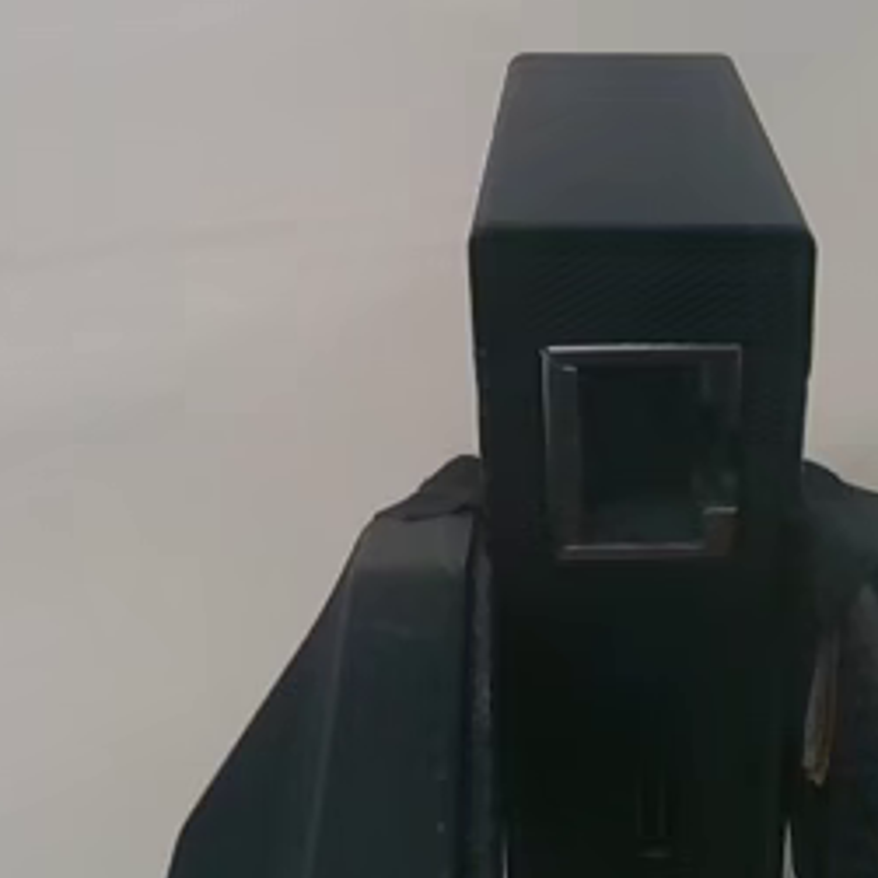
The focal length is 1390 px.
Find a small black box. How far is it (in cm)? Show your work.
Position in the image: (641, 257)
Edges: (491, 515), (795, 515)
Size in pixels = 795 − 491 = 304 px
Actual size ≈ 1.8 cm
Depth = focal length × actual size ÷ size in pixels = 1390 × 1.8 ÷ 304 = 8.2 cm
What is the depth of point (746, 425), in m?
0.080
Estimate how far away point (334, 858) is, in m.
0.062
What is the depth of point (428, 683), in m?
0.068
